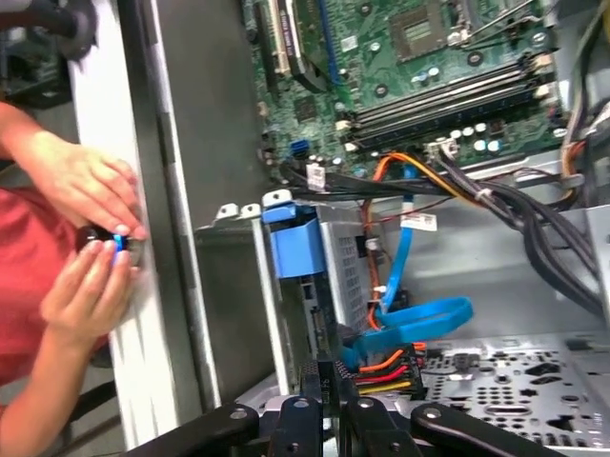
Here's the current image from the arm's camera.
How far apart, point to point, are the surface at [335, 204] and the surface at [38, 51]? 212.7 cm
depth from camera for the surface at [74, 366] 52.4 cm
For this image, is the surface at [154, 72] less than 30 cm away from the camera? Yes
